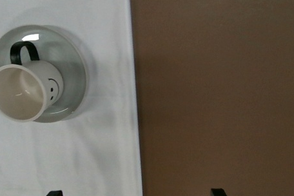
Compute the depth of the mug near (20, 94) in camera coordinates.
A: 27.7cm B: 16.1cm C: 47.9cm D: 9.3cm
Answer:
C
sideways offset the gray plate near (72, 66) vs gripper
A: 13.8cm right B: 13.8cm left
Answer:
B
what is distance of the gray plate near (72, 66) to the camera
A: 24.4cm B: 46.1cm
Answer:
B
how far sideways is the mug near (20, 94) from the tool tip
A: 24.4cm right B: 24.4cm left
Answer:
B
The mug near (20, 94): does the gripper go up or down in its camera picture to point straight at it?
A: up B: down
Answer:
A
